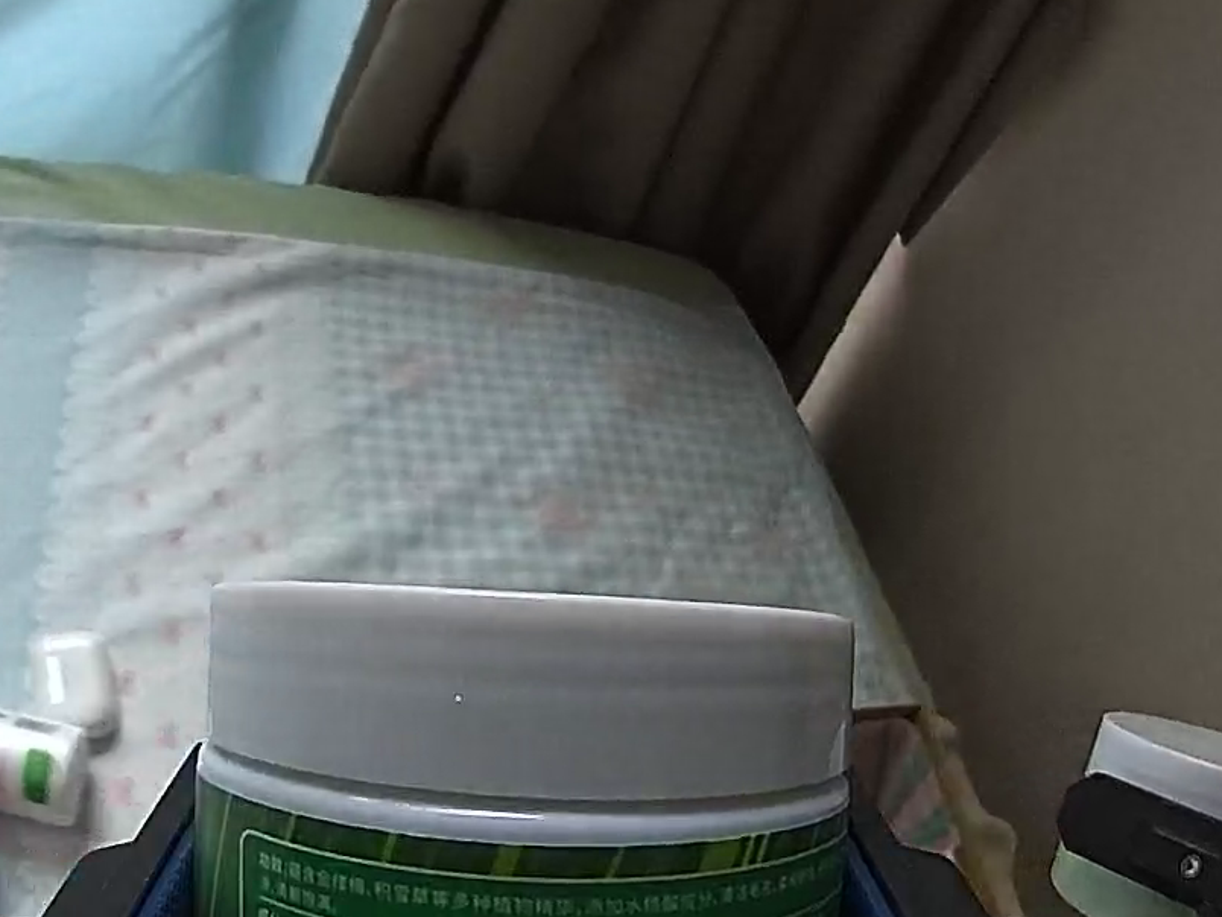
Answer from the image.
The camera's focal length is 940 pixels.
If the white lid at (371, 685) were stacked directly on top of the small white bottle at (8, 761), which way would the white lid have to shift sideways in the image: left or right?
Left
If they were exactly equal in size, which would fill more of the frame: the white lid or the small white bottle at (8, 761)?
The white lid
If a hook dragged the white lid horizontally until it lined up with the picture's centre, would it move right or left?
Right
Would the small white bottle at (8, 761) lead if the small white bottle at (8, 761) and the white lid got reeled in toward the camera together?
No
